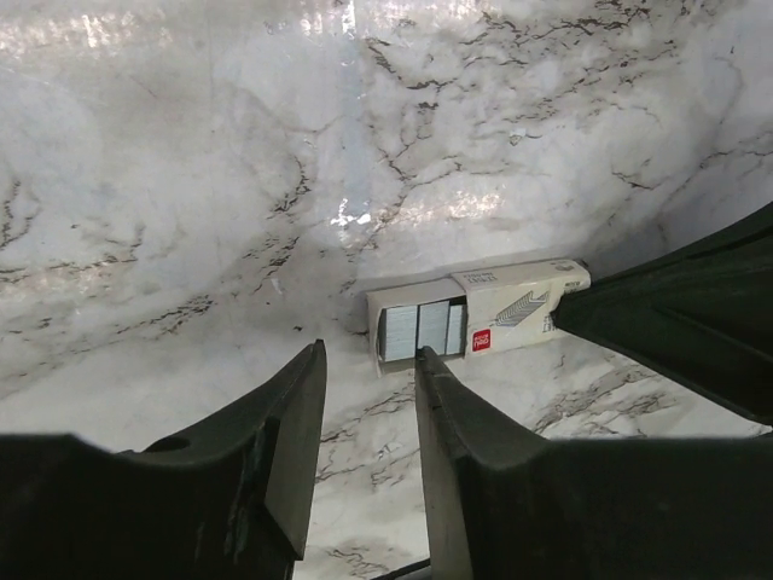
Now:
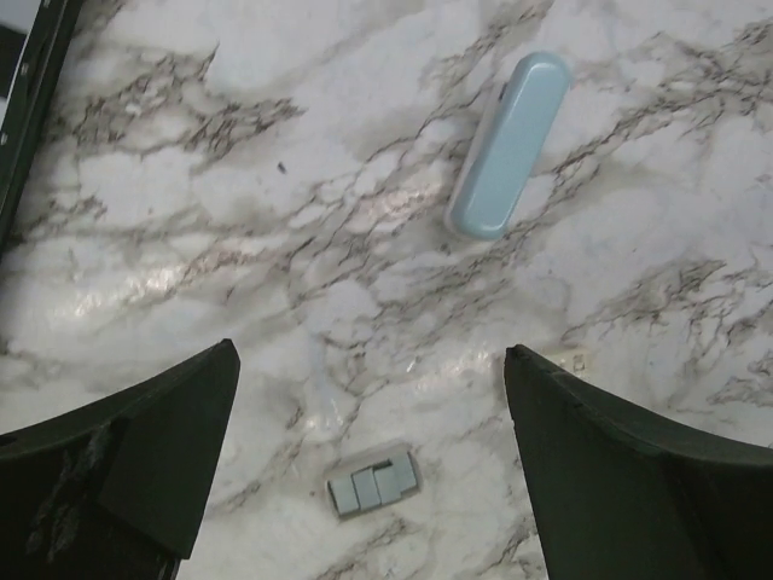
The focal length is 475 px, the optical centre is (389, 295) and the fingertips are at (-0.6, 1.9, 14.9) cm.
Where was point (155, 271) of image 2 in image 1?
out of view
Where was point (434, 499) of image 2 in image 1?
[470, 361]
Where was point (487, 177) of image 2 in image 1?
out of view
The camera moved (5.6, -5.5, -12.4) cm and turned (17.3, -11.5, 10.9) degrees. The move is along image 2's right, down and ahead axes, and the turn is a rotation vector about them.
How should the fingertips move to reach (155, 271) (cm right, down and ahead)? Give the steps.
Match in image 1: out of view, so can't triangulate
Estimated depth ≈ 26.5 cm
Right of the camera ≈ -13.2 cm
Down from the camera ≈ -1.4 cm
From the fingertips = (right, down, depth) − fingertips = (-13.2, -1.4, 26.5) − (-0.6, 1.9, 14.9) = (-12.6, -3.3, 11.6) cm
Is that point where the fingertips would close? no
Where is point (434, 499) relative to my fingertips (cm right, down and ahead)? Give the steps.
Match in image 1: (470, 361)
Lens distortion: small
Corrected for the turn = (470, 361) rotated by (-17.3, 11.5, -10.9) degrees = (614, 498)
Parallax in x = 614 − 434 = 180 px
Pixels from centre = 614 − 389 = 225 px
Depth = (focal length × move right − pixels from centre × move ahead) ÷ parallax = (475 × 5.6 − 225 × (-12.4)) ÷ 180 = (2660 − (-2790)) ÷ 180 = 5450 ÷ 180 = 30.3 cm
Right of the camera = (x − centre x) × depth ÷ focal length = (434 − 389) × 30.3 ÷ 475 = 2.9 cm
Down from the camera = (y − centre y) × depth ÷ focal length = (499 − 295) × 30.3 ÷ 475 = 13.0 cm
From the fingertips = (right, down, depth) − fingertips = (2.9, 13.0, 30.3) − (-0.6, 1.9, 14.9) = (3.5, 11.1, 15.4) cm
Is that point where the fingertips would close? no
